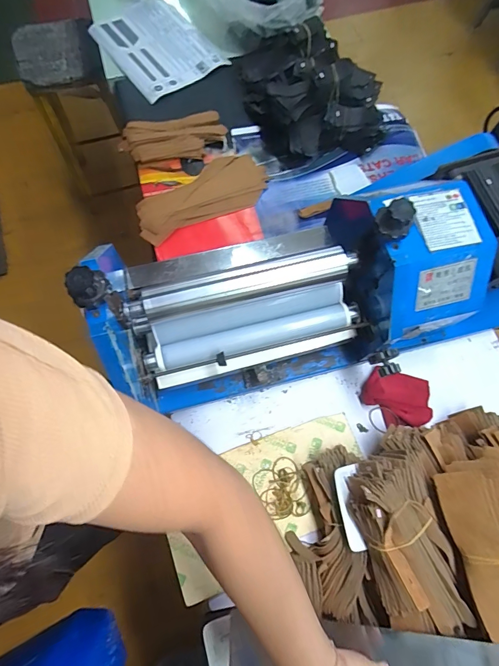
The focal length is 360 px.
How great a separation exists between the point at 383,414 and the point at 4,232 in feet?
5.414

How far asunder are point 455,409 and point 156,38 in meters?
1.007

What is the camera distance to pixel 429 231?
0.453 m

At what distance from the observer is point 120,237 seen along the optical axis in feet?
5.149

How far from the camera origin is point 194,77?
2.615 feet

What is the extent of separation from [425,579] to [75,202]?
1.659 meters

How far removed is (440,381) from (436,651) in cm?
36.4

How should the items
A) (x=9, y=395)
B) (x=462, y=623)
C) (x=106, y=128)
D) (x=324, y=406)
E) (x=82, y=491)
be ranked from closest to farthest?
(x=9, y=395), (x=82, y=491), (x=462, y=623), (x=324, y=406), (x=106, y=128)

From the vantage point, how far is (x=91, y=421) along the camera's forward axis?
0.191m

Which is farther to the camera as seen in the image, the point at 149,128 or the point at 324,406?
the point at 149,128

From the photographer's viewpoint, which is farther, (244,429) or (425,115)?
(425,115)

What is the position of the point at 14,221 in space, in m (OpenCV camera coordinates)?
(-1.000, -0.474, 1.546)

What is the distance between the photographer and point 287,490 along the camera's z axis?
1.812 feet

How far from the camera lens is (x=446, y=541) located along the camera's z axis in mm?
448

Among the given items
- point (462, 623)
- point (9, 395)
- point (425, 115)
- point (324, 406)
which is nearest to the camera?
point (9, 395)

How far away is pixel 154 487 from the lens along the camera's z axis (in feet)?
0.773

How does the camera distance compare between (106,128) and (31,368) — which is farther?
(106,128)

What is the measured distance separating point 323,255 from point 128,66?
669 mm

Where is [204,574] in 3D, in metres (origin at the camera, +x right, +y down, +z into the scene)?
(-0.064, 0.345, 0.521)

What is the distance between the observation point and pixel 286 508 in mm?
542

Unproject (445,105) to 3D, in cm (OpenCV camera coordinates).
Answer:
(104.0, -120.5, 192.8)

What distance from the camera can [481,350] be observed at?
0.629m

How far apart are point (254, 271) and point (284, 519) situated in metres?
0.367
